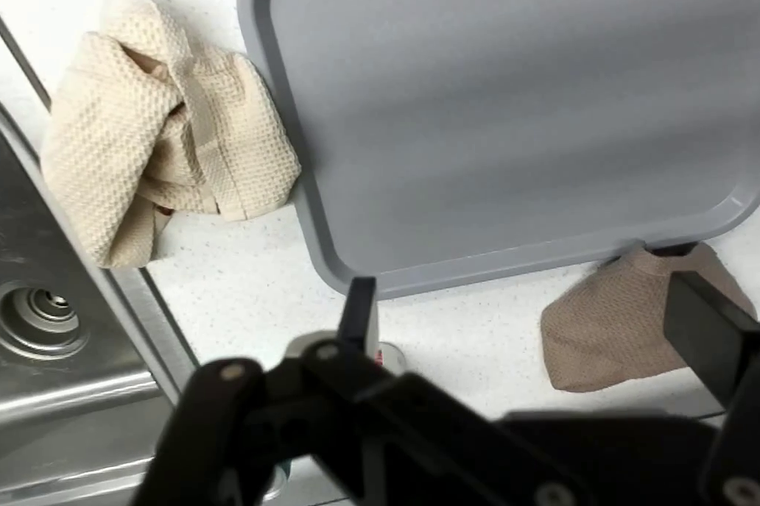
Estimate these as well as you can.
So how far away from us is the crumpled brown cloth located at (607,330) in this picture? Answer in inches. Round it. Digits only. 20
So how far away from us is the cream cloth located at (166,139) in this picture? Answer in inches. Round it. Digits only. 15
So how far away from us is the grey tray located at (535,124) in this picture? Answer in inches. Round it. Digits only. 18
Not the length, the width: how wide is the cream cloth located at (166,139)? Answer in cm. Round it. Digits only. 16
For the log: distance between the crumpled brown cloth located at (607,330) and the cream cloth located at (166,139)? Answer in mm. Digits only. 406
